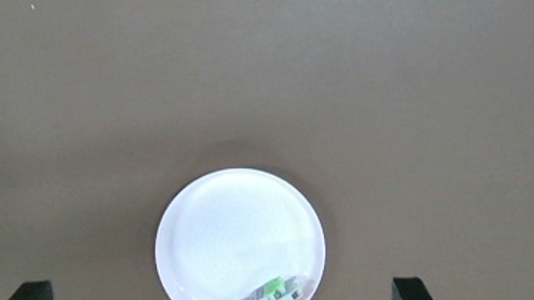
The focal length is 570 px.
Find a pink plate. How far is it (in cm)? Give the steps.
Position in the image: (230, 235)
Edges: (154, 251), (324, 251)
Size in pixels = 324 - 154 = 170 px
Physical size: about 18.5 cm
Depth = focal length * physical size / size in pixels = 570 * 18.5 / 170 = 62.0 cm
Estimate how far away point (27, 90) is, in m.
0.63
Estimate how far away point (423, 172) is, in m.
0.63
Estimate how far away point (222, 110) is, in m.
0.63
